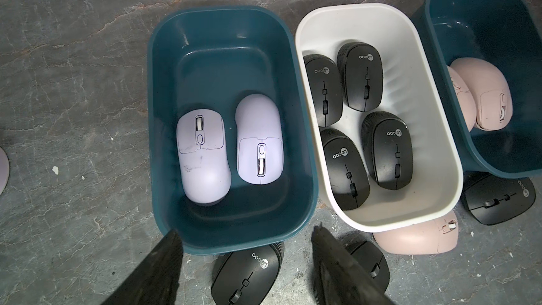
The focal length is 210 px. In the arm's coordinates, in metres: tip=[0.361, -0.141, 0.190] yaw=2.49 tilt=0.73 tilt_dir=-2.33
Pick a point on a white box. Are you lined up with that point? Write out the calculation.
White box: pixel (427, 129)
Where the gripper would land, going straight down: (235, 206)
Offset right in the image ≈ 0.237 m
Offset up in the image ≈ 0.085 m
Image right, in the arm's axes = (cos(yaw), sin(yaw)) = (cos(2.49), sin(2.49)) = (-0.795, 0.606)
Image up, in the arm's axes = (-sin(yaw), cos(yaw)) = (-0.606, -0.795)
Move = offset right × image right + offset up × image up = 0.237 × (-0.795, 0.606) + 0.085 × (-0.606, -0.795) = (-0.240, 0.076) m
Target = tip + move = (0.361, -0.141) + (-0.240, 0.076) = (0.121, -0.065) m
Length of the move = √((-0.240)² + 0.076²) = 0.252 m
Lined up (within 0.02 m)? 0.252 ≥ 0.02, so no
